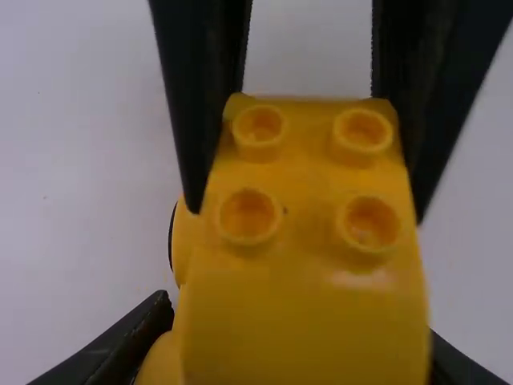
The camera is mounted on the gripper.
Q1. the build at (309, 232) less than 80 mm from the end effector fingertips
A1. yes

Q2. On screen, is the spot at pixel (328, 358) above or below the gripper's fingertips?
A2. below

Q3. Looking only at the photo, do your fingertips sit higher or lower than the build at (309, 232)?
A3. lower

